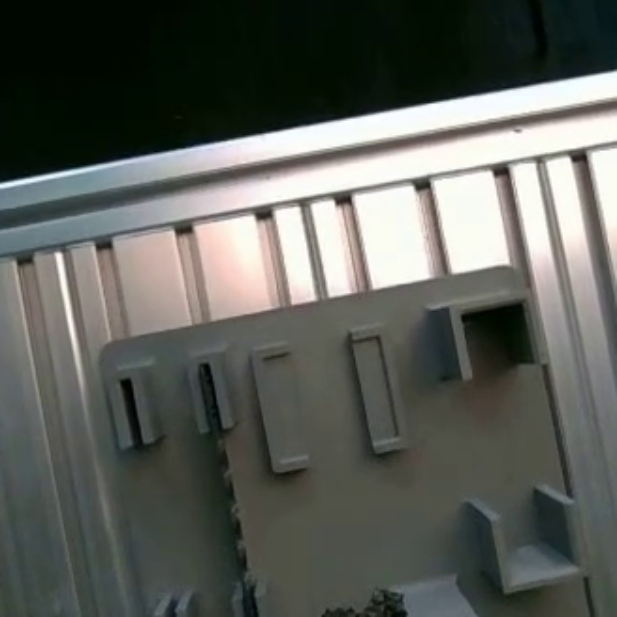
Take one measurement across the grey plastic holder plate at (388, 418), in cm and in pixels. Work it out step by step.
Real size ≈ 20.7 cm
Opposite edges: (137, 560), (563, 481)
Apparent size = sqrt((563 - 137)^2 + (560 - 481)^2) = 433 px
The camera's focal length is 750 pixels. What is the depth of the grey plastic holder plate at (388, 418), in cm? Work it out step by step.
Depth = focal length * real size / apparent size = 750 * 20.7 / 433 = 35.9 cm
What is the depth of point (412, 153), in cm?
36.8
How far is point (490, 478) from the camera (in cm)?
35.7
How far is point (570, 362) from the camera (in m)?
0.365
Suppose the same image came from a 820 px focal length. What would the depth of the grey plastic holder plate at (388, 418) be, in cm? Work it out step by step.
Depth = focal length * real size / apparent size = 820 * 20.7 / 433 = 39.2 cm
